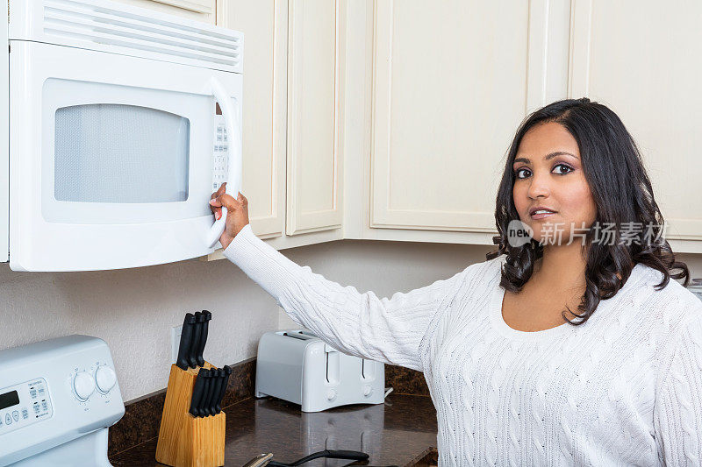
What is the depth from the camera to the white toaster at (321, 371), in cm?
208.2
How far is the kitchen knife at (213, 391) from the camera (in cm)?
160.0
